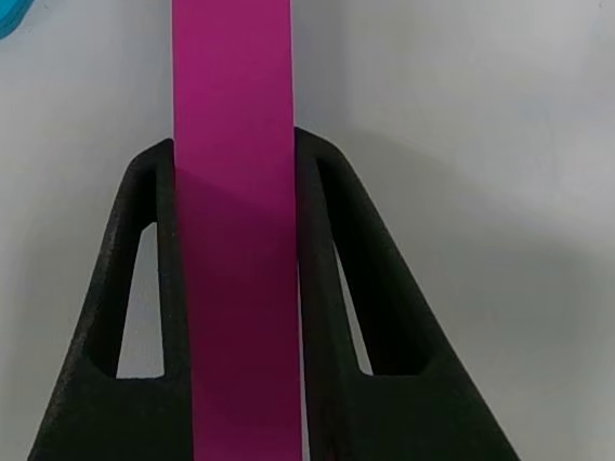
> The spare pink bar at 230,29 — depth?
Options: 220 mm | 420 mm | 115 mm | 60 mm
115 mm
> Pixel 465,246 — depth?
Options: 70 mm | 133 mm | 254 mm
133 mm
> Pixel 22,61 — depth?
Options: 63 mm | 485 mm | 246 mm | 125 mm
125 mm
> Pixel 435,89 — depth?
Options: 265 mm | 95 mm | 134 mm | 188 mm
134 mm
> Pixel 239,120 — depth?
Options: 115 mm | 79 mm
115 mm
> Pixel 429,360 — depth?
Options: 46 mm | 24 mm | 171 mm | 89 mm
89 mm
